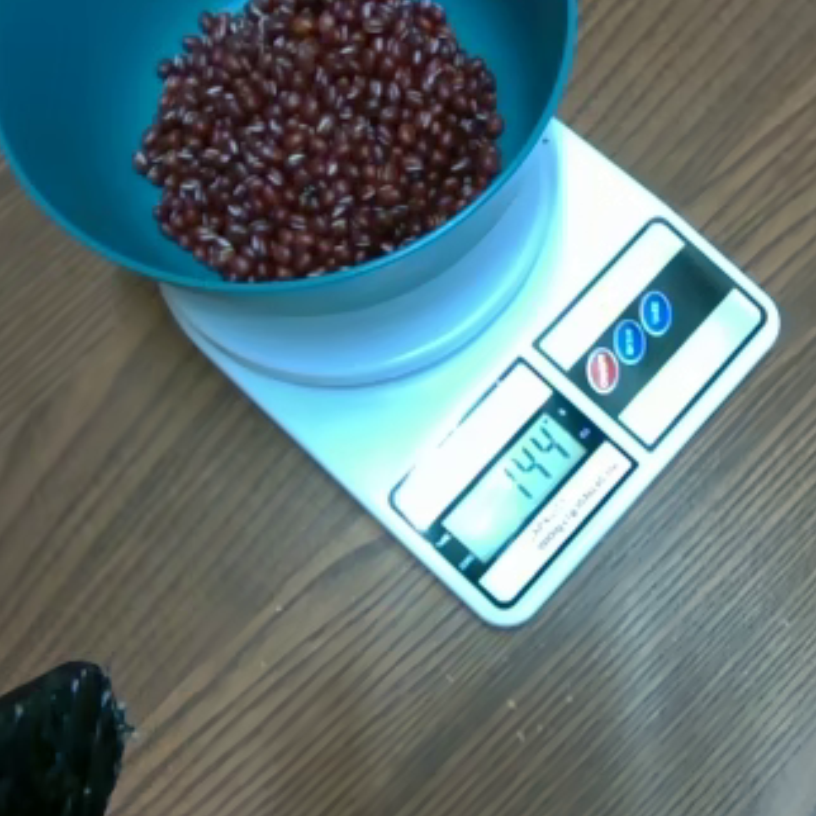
Question: Can you confirm the jaws are lined up with the scale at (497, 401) to within 0.8 inches?
Answer: no

Question: Please give the horizontal and the vertical move that line up the jaws with the blue bowl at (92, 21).
Answer: 5.4 inches left and 2.8 inches up

Question: How far should I advance the hand so its fingertips are level with the blue bowl?
Answer: ~8.6 inches

Question: how far ahead of the gripper tips is the scale along its axis
Answer: ~7.3 inches

